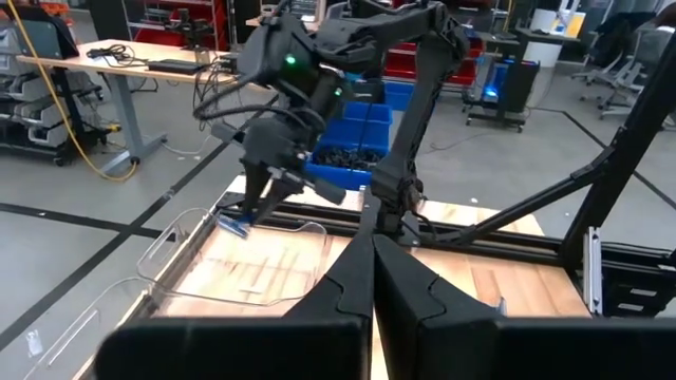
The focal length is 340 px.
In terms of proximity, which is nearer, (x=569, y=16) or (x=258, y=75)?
(x=258, y=75)

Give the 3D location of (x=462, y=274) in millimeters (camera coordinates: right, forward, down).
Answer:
(231, 650, 157)

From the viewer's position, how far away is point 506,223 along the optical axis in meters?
0.656

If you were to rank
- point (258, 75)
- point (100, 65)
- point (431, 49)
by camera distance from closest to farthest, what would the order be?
point (258, 75)
point (431, 49)
point (100, 65)

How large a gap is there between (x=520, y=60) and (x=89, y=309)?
4034 millimetres

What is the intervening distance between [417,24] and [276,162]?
0.291 metres

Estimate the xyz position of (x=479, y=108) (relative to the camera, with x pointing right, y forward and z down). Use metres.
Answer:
(1.628, 4.009, -0.999)

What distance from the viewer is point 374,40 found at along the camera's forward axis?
0.427 metres

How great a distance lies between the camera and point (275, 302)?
0.563 meters

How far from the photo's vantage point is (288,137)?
1.288 ft

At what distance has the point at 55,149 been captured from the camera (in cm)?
234.7

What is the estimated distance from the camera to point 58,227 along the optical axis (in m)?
1.894

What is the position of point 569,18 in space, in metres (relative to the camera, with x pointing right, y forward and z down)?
(2.195, 3.237, -1.673)

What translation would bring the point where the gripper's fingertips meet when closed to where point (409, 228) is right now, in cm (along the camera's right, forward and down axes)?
(13.2, 60.2, 5.5)

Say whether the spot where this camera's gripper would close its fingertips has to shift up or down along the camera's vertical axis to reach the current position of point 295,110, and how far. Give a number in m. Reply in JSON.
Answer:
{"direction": "up", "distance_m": 0.115}

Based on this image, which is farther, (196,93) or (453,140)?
(453,140)

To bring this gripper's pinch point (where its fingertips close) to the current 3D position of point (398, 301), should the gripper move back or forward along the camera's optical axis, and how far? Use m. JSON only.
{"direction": "back", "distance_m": 0.038}

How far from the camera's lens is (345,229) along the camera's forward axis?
72.5 cm

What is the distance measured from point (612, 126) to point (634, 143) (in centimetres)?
464.1

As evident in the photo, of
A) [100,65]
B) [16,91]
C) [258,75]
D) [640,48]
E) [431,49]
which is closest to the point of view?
[258,75]

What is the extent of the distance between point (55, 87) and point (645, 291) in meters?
3.110

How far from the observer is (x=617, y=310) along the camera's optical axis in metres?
0.705

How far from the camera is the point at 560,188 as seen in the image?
60.3 cm

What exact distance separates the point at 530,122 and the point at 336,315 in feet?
15.151

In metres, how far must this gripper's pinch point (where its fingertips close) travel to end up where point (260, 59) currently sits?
0.296

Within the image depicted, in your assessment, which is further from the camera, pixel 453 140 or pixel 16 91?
pixel 453 140

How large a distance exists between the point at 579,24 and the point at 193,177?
375.0cm
